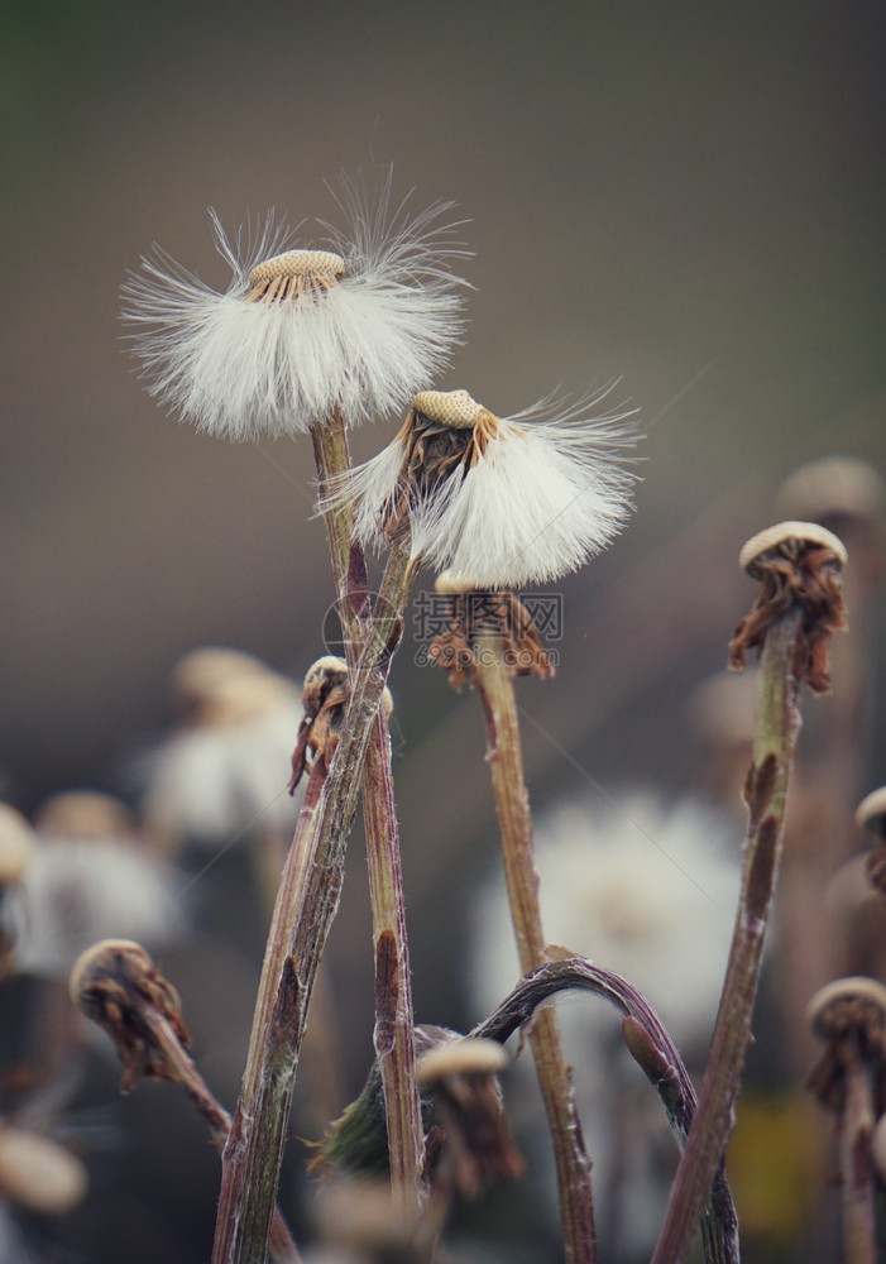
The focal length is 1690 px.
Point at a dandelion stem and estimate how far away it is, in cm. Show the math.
Position in the image: (382, 871)
Edges: (331, 422), (413, 1212)
Size in pixels = sqrt((413 - 331)**2 + (1212 - 422)**2) = 794 px
True size ~ 7.4 cm
Depth = focal length * true size / size in pixels = 1690 * 7.4 / 794 = 15.8 cm
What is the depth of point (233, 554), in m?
0.20
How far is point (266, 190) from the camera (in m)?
0.20
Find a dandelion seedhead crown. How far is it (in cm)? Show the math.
Position in the image: (312, 336)
Edges: (143, 364), (456, 276)
Size in pixels = sqrt((456 - 143)**2 + (364 - 276)**2) = 325 px
True size ~ 3.3 cm
Depth = focal length * true size / size in pixels = 1690 * 3.3 / 325 = 17.2 cm
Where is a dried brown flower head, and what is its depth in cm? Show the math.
Position in the image: (790, 584)
Edges: (795, 522), (796, 679)
Size in pixels = sqrt((796 - 795)**2 + (679 - 522)**2) = 157 px
True size ~ 1.3 cm
Depth = focal length * true size / size in pixels = 1690 * 1.3 / 157 = 14.0 cm
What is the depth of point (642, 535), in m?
0.20
